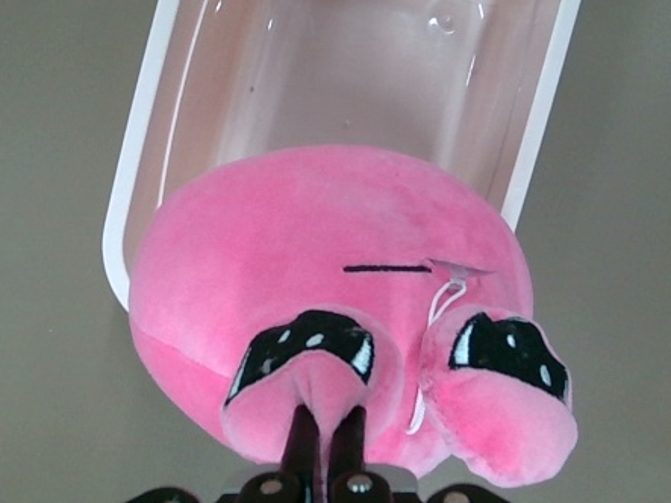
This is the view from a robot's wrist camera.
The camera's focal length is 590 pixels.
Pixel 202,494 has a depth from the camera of 517 millimeters.
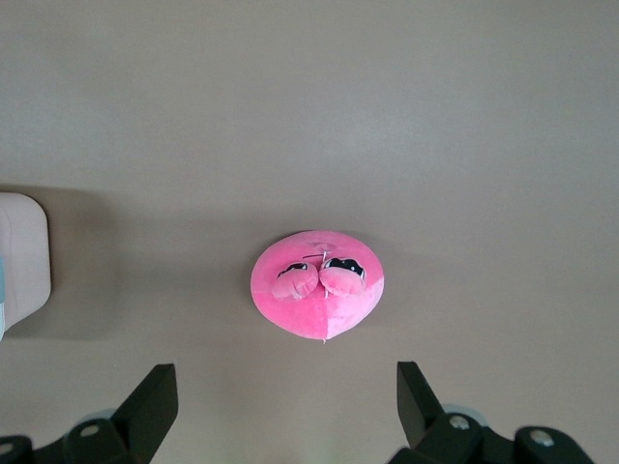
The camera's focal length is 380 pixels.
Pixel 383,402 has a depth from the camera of 651 millimeters.
